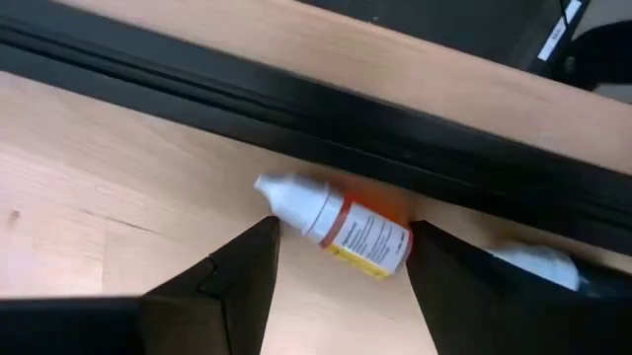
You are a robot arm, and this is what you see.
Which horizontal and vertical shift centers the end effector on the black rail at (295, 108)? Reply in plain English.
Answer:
The offset is 1.5 cm to the left and 4.2 cm up.
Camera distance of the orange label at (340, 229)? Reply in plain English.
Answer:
Maybe 9.1 cm.
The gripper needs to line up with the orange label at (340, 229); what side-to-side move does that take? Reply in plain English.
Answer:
0.3 cm to the left, roughly.
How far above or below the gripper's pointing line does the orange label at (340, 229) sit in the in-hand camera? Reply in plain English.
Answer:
1.0 cm up.
